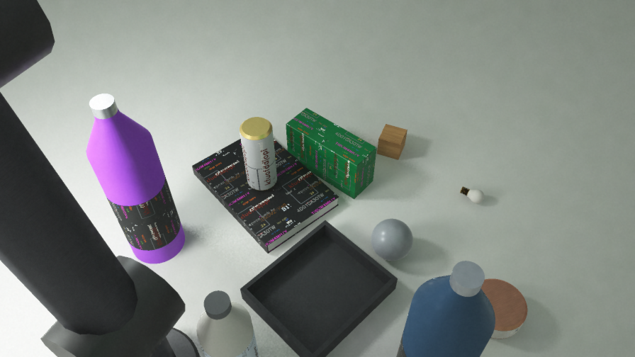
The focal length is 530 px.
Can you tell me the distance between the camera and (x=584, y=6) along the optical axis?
4.489ft

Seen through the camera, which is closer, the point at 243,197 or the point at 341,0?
the point at 243,197

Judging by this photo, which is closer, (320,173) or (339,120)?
(320,173)

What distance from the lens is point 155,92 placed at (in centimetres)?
115.4

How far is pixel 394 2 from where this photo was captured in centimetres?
138.4

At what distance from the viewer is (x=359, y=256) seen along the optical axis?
33.67 inches

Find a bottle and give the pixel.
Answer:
(449, 316)

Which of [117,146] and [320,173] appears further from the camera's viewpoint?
[320,173]

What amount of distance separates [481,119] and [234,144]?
505 millimetres

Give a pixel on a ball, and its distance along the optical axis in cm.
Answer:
(392, 239), 82.9 cm

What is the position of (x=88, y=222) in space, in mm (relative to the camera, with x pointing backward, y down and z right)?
(-508, 42, -218)

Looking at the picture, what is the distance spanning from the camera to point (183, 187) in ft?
3.213

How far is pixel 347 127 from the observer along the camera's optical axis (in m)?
1.080

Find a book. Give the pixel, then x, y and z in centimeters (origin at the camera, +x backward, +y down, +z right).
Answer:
(271,205), at (-92.2, 4.6, -7.9)

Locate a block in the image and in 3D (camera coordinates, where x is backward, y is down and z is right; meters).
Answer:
[392,142], at (-0.993, -0.068, 0.139)

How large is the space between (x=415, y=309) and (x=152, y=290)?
0.288m

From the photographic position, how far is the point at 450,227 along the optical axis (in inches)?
36.16

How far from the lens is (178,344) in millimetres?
747

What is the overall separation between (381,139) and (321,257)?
0.263 metres

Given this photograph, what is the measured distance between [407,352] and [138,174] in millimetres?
414

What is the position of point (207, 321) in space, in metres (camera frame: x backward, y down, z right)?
(-0.623, 0.168, -0.129)
